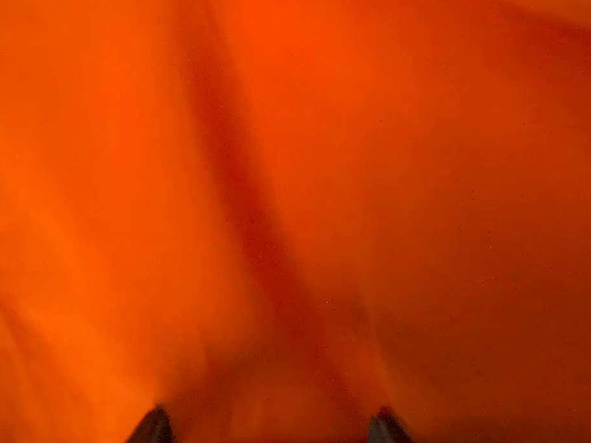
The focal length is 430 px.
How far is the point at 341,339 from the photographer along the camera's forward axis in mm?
95

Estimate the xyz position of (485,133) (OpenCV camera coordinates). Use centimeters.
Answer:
(3.4, -1.5, 8.0)

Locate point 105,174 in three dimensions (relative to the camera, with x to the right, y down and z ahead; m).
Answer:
(-0.044, -0.010, 0.097)

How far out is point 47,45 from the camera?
0.098 m

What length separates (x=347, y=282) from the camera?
0.305 ft

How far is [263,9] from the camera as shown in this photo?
85 mm

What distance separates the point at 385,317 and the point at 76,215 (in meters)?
0.073

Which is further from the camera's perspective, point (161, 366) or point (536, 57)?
point (161, 366)

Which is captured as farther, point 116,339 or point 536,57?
point 116,339

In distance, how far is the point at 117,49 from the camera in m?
0.092

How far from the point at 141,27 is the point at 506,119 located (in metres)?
0.076

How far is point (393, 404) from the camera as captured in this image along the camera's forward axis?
0.094 metres

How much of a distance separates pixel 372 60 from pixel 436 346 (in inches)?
2.12

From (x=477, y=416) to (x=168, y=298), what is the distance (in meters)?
0.068

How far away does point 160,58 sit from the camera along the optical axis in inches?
3.52

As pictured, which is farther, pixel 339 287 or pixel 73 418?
pixel 73 418

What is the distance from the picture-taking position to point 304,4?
83 millimetres

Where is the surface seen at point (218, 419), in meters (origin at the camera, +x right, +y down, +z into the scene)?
(-0.018, 0.042, 0.101)

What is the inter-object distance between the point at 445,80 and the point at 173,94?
0.055m

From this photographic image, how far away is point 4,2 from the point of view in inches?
3.97
